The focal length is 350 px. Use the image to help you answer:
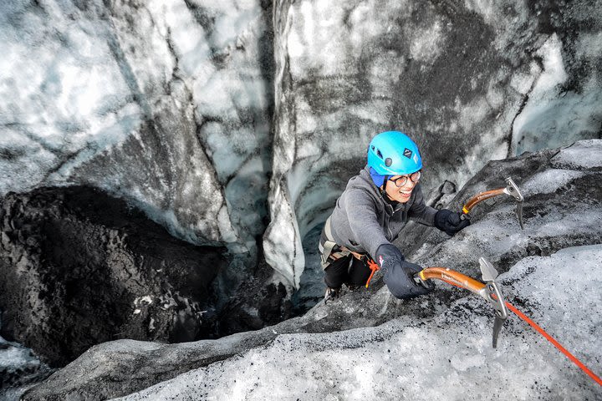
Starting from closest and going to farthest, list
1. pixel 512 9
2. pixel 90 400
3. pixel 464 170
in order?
pixel 90 400, pixel 512 9, pixel 464 170

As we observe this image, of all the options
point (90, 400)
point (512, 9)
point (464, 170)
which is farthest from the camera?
point (464, 170)

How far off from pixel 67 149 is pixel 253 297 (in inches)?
99.8

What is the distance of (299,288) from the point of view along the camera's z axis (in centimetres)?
449

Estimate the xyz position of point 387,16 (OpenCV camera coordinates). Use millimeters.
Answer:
(765, -1630, 3096)

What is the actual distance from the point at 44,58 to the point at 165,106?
3.52 ft

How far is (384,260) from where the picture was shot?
180 centimetres

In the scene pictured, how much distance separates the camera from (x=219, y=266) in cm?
416

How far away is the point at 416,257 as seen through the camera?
2.56 m

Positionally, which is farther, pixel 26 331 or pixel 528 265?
pixel 26 331

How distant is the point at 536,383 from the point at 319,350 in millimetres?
893

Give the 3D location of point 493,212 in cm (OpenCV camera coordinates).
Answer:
(132, 8, 240)

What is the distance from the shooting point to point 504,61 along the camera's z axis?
2.88m

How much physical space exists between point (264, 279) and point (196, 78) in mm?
2469

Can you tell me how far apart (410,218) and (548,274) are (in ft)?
3.59

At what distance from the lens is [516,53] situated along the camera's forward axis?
284 cm

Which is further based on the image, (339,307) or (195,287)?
(195,287)

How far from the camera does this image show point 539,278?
5.68ft

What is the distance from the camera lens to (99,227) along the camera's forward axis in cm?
353

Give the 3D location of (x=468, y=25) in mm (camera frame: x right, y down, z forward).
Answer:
(1375, -1437, 2871)

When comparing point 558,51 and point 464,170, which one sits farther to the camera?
point 464,170

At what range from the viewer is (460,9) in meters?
2.87

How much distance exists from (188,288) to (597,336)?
3.27 metres
